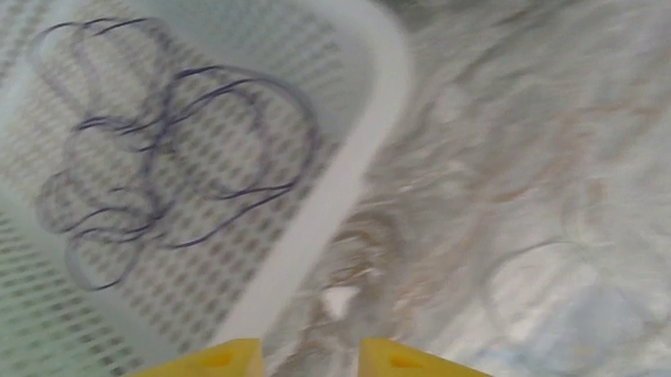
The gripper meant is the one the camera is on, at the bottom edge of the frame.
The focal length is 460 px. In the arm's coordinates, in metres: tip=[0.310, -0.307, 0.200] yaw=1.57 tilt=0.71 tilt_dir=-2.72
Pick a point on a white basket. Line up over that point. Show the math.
White basket: pixel (372, 84)
Going straight down, the gripper lands at: (415, 310)
Offset right in the picture ~ 0.000 m
Offset up in the picture ~ 0.092 m
Picture right, in the arm's axes = (cos(yaw), sin(yaw)) = (cos(1.57), sin(1.57)) = (0.001, 1.000)
Picture up, in the arm's axes = (-sin(yaw), cos(yaw)) = (-1.000, 0.001)
Move = offset right * picture right + offset up * picture up = 0.000 * (0.001, 1.000) + 0.092 * (-1.000, 0.001) = (-0.092, 0.000) m
New position = tip + move = (0.310, -0.307) + (-0.092, 0.000) = (0.218, -0.307) m
Distance to move = sqrt((-0.092)**2 + 0.000**2) = 0.092 m
Lined up before the move (within 0.02 m)? 0.092 >= 0.02, so no
